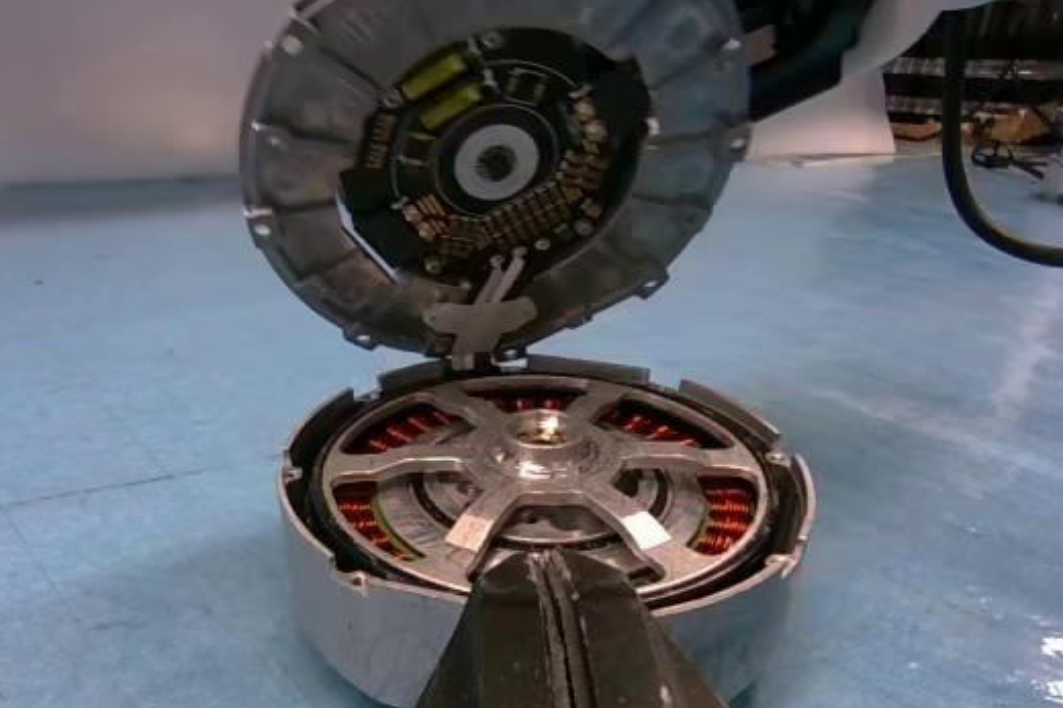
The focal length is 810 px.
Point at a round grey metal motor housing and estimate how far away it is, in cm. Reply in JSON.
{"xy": [375, 618], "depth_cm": 11.0}
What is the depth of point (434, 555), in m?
0.116
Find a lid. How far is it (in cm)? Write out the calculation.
Position in the image: (483, 158)
Opposite edges: (242, 166), (728, 166)
Apparent span = 728 - 242 = 486 px
True span ~ 7.7 cm
Depth = focal length * true span / apparent span = 810 * 7.7 / 486 = 12.8 cm
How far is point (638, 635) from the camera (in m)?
0.077
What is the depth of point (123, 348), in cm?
26.9
